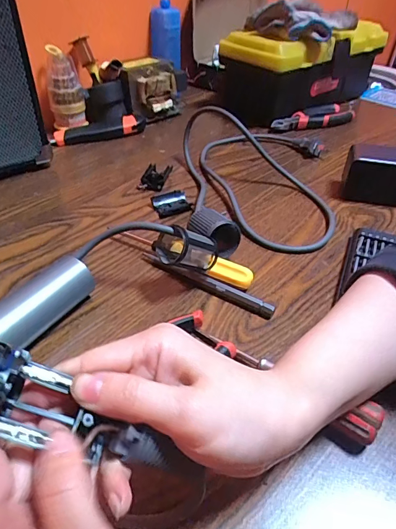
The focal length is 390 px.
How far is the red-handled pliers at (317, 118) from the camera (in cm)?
64.1
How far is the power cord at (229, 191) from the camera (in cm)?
49.9
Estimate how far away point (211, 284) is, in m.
0.35
